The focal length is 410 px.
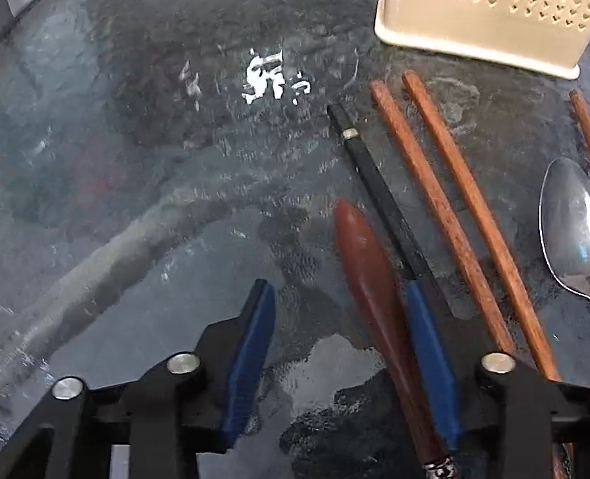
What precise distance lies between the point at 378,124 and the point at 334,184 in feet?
0.132

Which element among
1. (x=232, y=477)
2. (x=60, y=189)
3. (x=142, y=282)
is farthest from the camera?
(x=60, y=189)

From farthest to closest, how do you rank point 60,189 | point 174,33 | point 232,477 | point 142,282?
point 174,33
point 60,189
point 142,282
point 232,477

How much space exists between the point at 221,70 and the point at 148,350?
0.146 meters

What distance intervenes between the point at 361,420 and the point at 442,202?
85 millimetres

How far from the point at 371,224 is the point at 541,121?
0.114m

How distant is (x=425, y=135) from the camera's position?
0.561 feet

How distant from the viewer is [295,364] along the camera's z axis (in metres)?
0.127

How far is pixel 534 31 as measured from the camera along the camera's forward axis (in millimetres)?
173

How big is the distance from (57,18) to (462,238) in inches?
13.12

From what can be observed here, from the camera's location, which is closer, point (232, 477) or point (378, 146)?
point (232, 477)

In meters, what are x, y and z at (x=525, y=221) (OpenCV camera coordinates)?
(0.094, -0.005, 0.147)

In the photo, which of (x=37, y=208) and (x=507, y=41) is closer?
(x=37, y=208)

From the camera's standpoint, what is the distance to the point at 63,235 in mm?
153

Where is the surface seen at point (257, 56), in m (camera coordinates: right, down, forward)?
(-0.023, -0.099, 0.205)

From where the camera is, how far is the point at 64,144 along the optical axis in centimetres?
17.9

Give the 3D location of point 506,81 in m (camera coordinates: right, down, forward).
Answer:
(0.117, -0.086, 0.190)

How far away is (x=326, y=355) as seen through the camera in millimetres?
128

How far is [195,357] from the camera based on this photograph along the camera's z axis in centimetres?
8.4

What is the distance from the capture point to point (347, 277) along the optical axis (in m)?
0.133

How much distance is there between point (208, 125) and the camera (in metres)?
0.180

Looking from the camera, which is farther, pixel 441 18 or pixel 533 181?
pixel 441 18

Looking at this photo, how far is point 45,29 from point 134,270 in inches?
9.60
